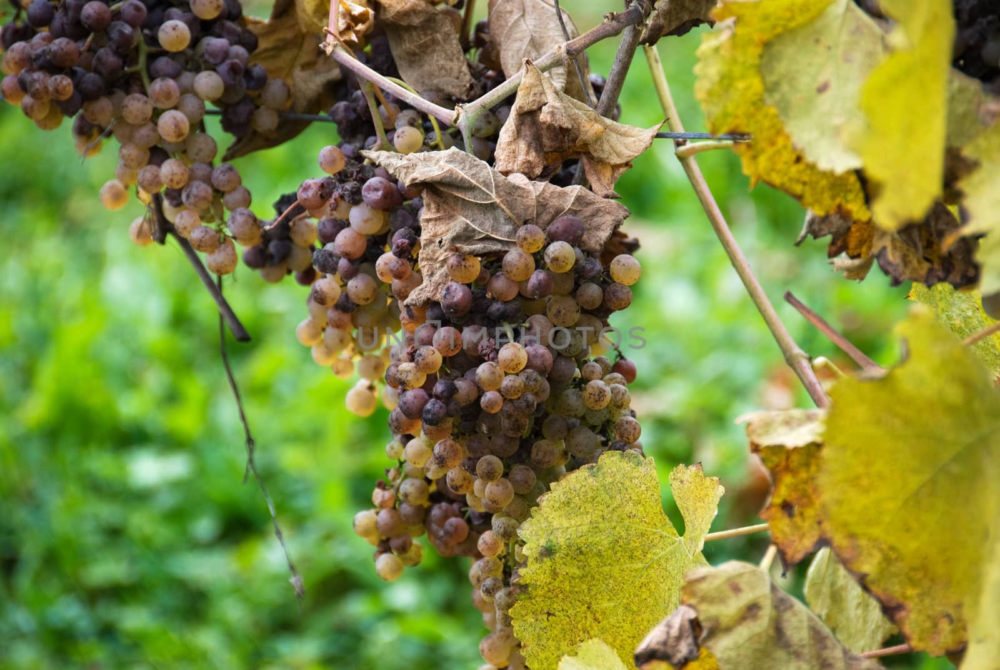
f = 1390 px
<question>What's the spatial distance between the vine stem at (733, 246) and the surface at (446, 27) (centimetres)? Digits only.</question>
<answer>15.8</answer>
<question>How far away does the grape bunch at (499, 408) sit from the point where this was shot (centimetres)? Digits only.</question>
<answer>51.6</answer>
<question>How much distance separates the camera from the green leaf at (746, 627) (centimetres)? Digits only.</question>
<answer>46.7</answer>
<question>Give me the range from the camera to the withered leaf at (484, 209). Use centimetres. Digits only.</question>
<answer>51.8</answer>
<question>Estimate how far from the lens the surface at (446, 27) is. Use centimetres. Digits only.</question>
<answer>58.9</answer>
